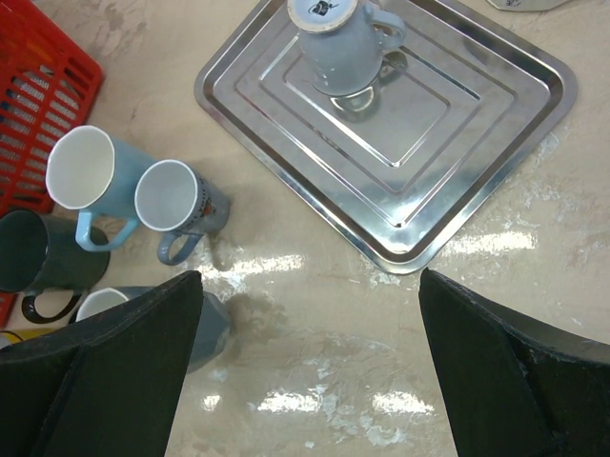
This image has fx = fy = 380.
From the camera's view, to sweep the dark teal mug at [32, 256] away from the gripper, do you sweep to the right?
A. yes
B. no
B. no
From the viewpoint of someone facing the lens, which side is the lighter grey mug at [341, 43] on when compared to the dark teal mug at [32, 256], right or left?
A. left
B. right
A. left
